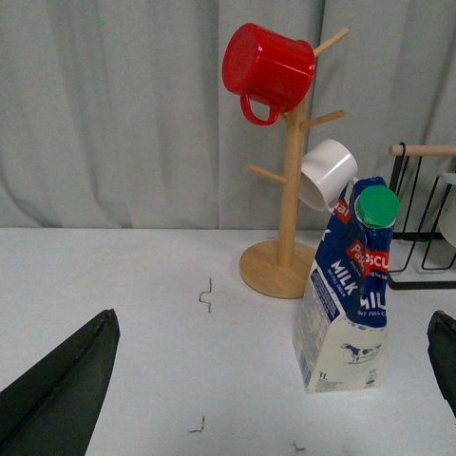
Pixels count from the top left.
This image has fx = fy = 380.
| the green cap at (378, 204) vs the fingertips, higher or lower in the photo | higher |
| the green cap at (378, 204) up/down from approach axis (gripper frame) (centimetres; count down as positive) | 5 |
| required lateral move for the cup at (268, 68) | right |
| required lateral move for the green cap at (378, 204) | right |
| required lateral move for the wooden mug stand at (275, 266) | right |
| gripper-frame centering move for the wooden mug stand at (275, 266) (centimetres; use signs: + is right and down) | 5, 23 |
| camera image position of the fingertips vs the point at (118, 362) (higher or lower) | higher |
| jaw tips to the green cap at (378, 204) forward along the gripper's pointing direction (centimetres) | 18 |
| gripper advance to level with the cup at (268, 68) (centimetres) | 31 |
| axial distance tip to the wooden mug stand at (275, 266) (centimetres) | 36 |
